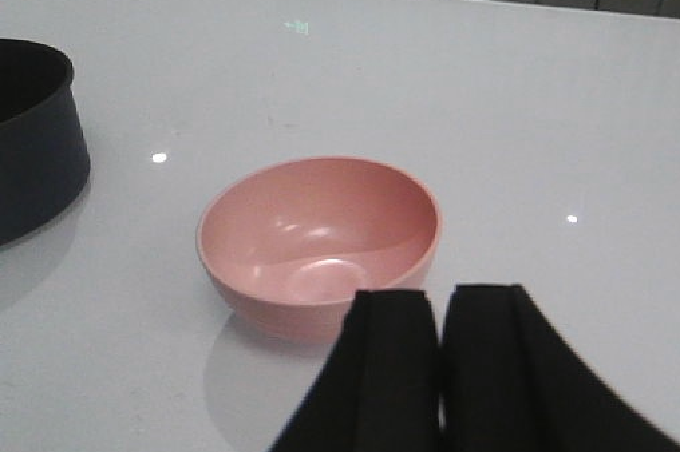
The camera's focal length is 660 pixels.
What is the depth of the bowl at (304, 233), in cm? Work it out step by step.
Actual span: about 13.2 cm
Edge pixels: (225, 297), (415, 179)
Apparent span = sqrt((415 - 225)^2 + (297 - 179)^2) = 224 px
Distance from the camera = focal length * actual span / apparent span = 660 * 13.2 / 224 = 38.9 cm
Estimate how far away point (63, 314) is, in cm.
38.2
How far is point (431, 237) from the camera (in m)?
0.392
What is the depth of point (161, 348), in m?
0.363
